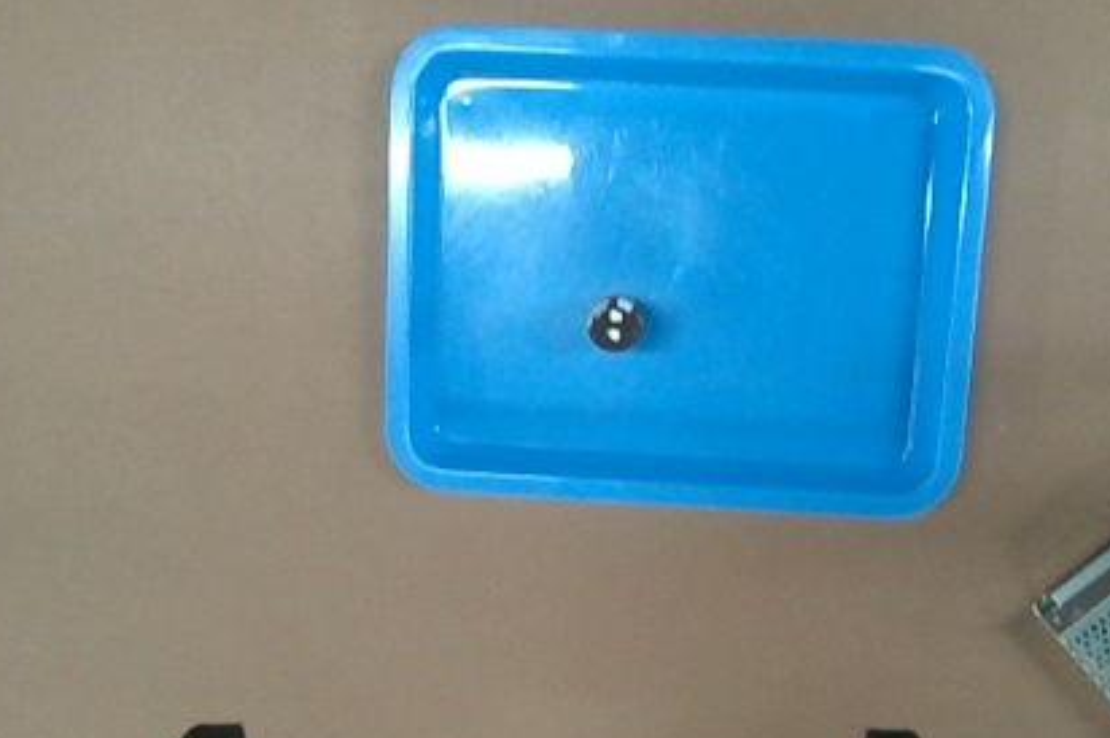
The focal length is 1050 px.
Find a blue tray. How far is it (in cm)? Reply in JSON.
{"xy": [782, 195], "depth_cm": 60.5}
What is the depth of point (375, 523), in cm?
64.7
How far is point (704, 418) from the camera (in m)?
0.627
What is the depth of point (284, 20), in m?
0.602
